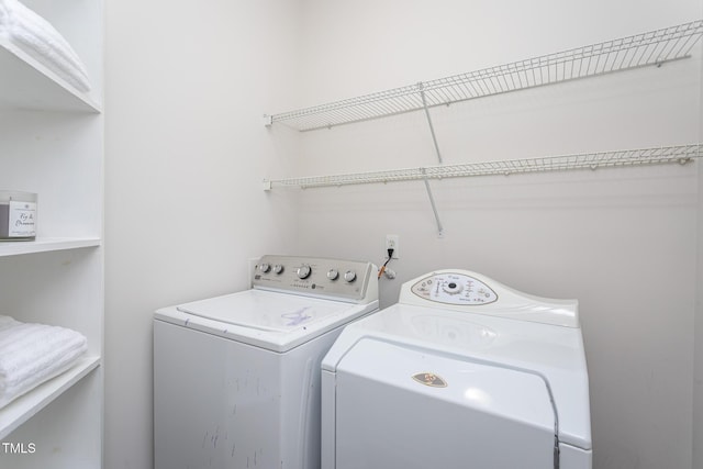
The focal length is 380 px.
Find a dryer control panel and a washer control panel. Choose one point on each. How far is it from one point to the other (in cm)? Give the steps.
Dryer control panel: at (486, 298), depth ≈ 151.9 cm
Washer control panel: at (315, 277), depth ≈ 177.4 cm
Offset across the image ≈ 70.1 cm
Depth offset = 177.4 - 151.9 = 25.5 cm
Total distance = sqrt(offset across the image^2 + depth offset^2) = sqrt(70.1^2 + 25.5^2) = 74.6 cm
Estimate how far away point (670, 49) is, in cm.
142.5
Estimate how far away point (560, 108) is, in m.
1.621
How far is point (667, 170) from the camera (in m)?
1.449
